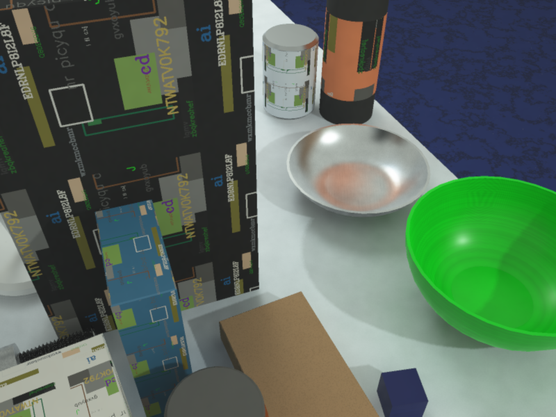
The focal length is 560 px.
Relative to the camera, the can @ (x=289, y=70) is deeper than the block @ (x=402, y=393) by 0.275 m.
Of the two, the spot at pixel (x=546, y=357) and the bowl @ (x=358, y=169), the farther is the bowl @ (x=358, y=169).
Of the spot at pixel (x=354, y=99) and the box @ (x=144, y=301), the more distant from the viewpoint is the spot at pixel (x=354, y=99).
